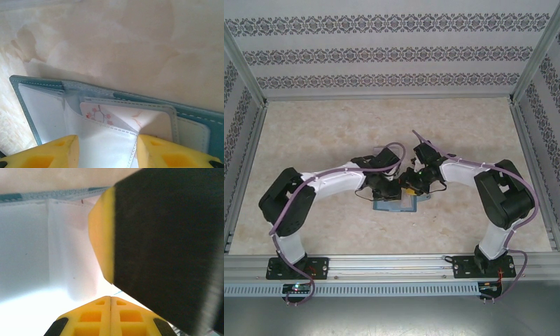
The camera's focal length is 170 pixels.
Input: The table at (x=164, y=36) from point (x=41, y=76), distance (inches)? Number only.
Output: 4.2
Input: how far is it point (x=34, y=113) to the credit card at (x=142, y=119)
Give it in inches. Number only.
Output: 3.7
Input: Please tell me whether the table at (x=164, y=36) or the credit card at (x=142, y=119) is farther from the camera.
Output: credit card
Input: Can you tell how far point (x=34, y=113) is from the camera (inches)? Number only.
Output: 5.4
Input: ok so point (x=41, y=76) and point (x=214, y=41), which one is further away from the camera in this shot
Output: point (x=41, y=76)
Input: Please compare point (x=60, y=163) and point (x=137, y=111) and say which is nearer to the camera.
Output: point (x=60, y=163)
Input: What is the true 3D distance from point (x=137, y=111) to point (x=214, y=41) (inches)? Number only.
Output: 1.8
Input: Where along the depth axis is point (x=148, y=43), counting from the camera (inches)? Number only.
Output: 2.9
